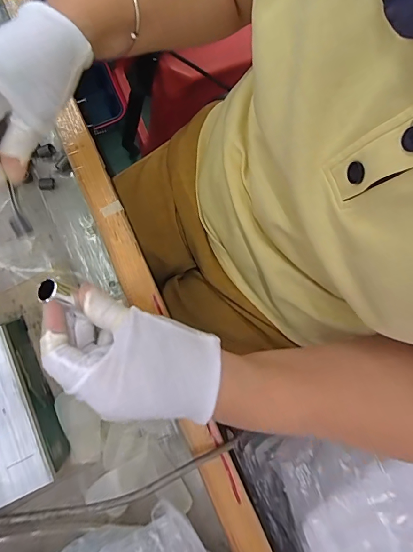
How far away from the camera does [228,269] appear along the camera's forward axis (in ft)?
1.417

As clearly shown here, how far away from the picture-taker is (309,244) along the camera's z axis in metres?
0.290

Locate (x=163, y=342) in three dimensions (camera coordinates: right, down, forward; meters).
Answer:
(-0.031, 0.039, 0.262)

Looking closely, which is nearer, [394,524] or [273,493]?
[394,524]

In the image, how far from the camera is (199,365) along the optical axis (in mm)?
260

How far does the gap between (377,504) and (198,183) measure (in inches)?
12.59

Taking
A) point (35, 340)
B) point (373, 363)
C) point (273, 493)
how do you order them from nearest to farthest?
point (373, 363) → point (35, 340) → point (273, 493)

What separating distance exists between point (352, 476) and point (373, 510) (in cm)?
2.4

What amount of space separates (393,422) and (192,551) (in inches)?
6.31

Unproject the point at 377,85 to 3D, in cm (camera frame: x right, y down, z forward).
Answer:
(8.6, -10.0, 18.7)

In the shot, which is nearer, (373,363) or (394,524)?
(373,363)

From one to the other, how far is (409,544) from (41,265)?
380 mm

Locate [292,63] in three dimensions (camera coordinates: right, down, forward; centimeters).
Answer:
(5.2, -13.0, 21.2)

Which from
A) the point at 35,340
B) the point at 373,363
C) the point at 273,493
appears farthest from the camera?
the point at 273,493

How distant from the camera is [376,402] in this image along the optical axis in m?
0.303

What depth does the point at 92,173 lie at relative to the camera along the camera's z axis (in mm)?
339

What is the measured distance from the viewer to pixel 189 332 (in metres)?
0.269

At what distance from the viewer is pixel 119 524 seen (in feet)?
1.089

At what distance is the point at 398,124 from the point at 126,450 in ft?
1.071

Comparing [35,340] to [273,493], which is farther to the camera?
[273,493]

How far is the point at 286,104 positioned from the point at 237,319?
0.856ft

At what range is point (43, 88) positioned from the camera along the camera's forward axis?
0.209 m

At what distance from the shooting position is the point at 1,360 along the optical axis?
30.1 cm
